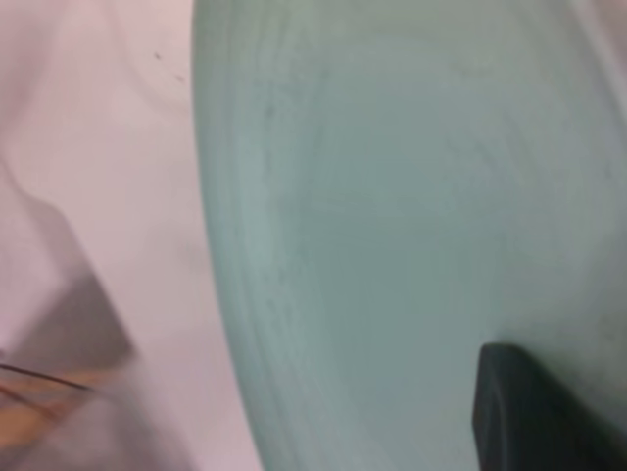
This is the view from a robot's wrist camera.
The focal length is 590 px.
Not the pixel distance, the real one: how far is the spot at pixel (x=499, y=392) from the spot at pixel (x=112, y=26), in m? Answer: 0.432
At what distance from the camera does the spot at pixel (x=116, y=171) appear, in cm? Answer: 43.7
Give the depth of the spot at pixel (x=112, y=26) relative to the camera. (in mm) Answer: 450
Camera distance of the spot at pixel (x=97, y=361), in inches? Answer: 16.8
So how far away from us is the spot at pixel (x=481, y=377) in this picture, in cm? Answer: 12.3
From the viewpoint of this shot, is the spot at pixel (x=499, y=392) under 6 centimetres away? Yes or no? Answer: No.
